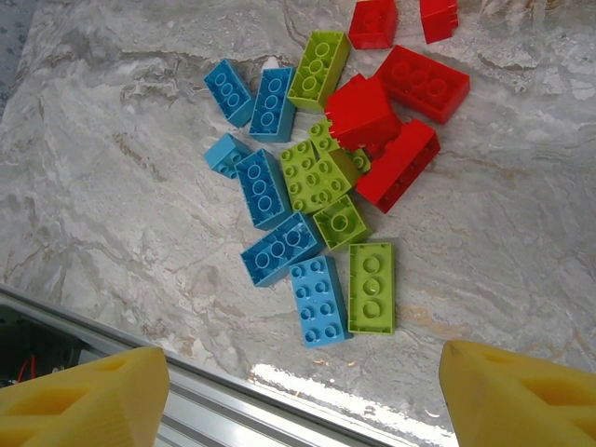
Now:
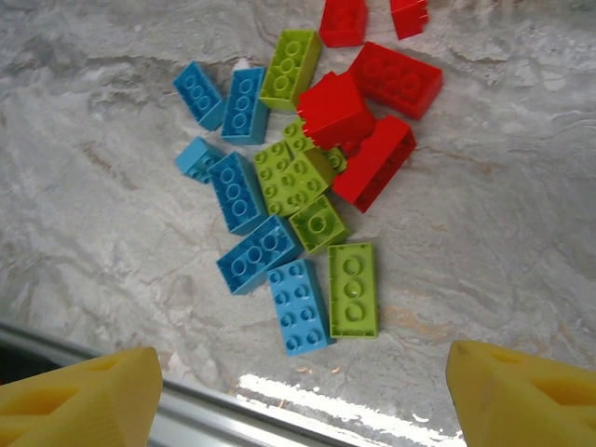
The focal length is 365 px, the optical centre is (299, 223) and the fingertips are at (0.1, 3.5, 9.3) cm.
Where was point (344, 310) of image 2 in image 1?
[362, 307]
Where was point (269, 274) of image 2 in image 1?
[291, 268]
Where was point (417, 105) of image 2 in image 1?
[443, 110]
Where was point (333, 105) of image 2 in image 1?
[360, 108]
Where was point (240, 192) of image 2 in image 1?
[266, 188]
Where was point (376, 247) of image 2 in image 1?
[396, 247]
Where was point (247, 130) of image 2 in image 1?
[274, 129]
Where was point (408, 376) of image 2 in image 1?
[422, 373]
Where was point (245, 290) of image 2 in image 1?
[267, 282]
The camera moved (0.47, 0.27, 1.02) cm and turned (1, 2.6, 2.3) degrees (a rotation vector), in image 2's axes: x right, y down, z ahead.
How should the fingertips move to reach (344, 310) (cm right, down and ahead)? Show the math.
Same point in image 1: (362, 307)
Lens distortion: small
With the camera's turn undone = (362, 307) rotated by (-1, -2.6, -2.3) degrees = (349, 311)
Shift in x = 349 - 344 = 5 px, too small to triangulate
Depth by eye ≈ 25.0 cm
Right of the camera = (x - centre x) · depth / focal length = (344 - 299) · 25.0 / 365 = 3.1 cm
Down from the camera = (y - centre y) · depth / focal length = (310 - 223) · 25.0 / 365 = 6.0 cm
From the fingertips = (right, down, depth) - fingertips = (3.1, 6.0, 25.0) - (0.1, 3.5, 9.3) = (3.0, 2.5, 15.7) cm
Between the fingers? no
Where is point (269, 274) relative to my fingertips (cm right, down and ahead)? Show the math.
Same point in image 1: (291, 268)
Lens distortion: small
With the camera's turn undone = (291, 268) rotated by (-1, -2.6, -2.3) degrees = (276, 275)
Shift in x = 276 - 269 = 7 px, too small to triangulate
Depth by eye ≈ 26.7 cm
Right of the camera = (x - centre x) · depth / focal length = (269 - 299) · 26.7 / 365 = -2.2 cm
Down from the camera = (y - centre y) · depth / focal length = (274 - 223) · 26.7 / 365 = 3.7 cm
From the fingertips = (right, down, depth) - fingertips = (-2.2, 3.7, 26.7) - (0.1, 3.5, 9.3) = (-2.3, 0.2, 17.4) cm
Between the fingers? no
